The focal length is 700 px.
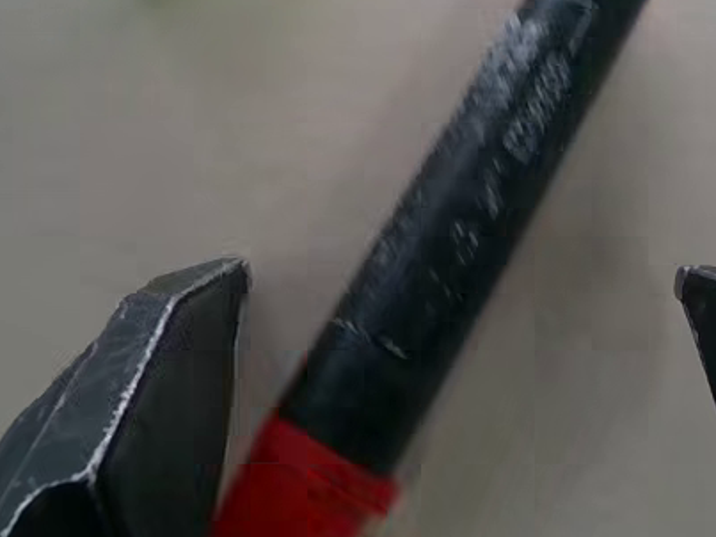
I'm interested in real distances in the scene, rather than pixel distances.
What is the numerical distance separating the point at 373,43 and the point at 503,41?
23 millimetres

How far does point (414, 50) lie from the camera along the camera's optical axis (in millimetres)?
114

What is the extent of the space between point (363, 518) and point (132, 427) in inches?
1.57

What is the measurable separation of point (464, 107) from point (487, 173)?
0.036 feet

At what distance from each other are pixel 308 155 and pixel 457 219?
0.093 feet

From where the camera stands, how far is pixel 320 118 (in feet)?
0.366

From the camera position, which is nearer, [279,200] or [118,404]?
[118,404]

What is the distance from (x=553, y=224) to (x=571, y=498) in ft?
0.134

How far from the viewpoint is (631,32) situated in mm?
104

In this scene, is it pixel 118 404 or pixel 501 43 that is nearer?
pixel 118 404

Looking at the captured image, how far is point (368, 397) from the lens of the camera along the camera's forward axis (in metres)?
0.093

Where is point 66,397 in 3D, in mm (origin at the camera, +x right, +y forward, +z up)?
(-26, 67, -12)

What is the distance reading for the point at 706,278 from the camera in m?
0.089

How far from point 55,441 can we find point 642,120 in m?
0.096

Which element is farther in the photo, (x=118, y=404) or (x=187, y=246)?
(x=187, y=246)

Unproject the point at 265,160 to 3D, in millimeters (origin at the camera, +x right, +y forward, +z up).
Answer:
(-14, 110, 17)

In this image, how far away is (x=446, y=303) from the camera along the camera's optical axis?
9.5 cm

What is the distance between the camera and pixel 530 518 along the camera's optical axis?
101mm

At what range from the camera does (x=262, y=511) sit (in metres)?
0.091

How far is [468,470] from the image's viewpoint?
10.4cm

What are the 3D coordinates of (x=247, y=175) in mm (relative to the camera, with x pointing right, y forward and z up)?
(-17, 110, 15)
